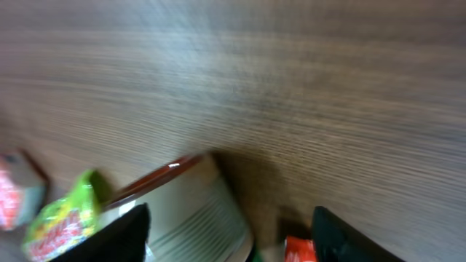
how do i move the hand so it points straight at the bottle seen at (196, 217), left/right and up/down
Left: 0.018 m, then down: 0.022 m

